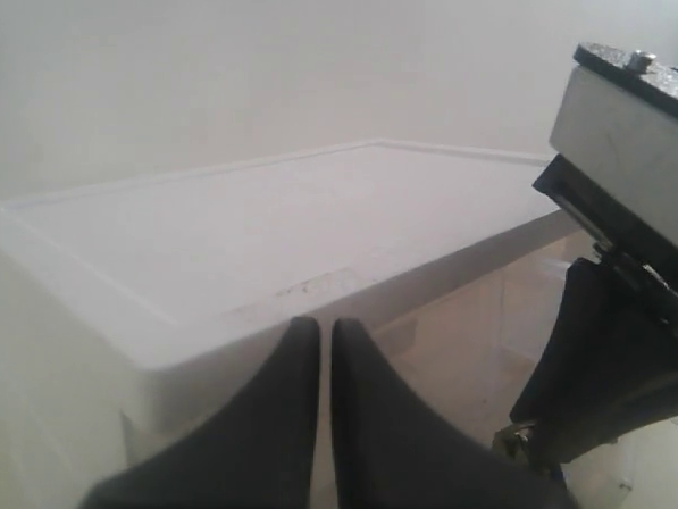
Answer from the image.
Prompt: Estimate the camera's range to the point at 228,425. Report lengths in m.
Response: 0.074

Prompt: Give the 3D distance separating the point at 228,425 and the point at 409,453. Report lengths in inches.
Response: 1.0

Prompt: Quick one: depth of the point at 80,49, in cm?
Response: 43.4

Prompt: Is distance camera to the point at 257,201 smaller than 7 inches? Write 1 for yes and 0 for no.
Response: 0

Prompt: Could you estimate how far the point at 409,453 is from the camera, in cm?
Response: 6.5

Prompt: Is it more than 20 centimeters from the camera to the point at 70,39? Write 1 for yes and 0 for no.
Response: 1

